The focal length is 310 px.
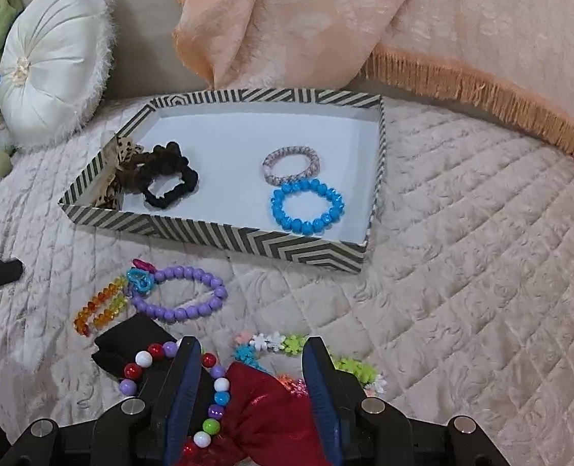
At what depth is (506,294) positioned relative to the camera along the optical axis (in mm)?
202

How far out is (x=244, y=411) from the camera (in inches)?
5.84

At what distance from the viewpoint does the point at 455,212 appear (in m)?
0.259

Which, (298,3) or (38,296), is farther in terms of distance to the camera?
(298,3)

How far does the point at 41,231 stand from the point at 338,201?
364mm

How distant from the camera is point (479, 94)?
13.19 inches

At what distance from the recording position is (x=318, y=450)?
0.136 metres

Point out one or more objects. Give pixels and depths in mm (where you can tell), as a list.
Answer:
- red bow (260,435): 141 mm
- purple bracelet (183,295)
- flower bracelet (280,346)
- multicolor bead bracelet (216,394)
- tray (224,231): 231 mm

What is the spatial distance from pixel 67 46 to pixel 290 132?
1.454 feet

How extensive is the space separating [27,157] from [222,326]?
24.44 inches

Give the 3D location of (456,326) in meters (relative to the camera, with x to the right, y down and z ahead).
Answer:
(0.122, 0.062, 0.193)

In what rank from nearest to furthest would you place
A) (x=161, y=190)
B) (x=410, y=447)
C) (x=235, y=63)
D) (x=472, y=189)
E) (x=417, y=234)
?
(x=410, y=447)
(x=417, y=234)
(x=472, y=189)
(x=161, y=190)
(x=235, y=63)

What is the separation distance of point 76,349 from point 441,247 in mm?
313

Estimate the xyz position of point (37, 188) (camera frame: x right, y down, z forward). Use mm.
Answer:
(-399, -86, 391)

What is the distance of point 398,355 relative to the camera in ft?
0.609

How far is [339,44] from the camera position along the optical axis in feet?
1.154

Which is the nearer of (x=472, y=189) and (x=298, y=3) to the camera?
(x=472, y=189)

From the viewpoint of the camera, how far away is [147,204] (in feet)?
1.002
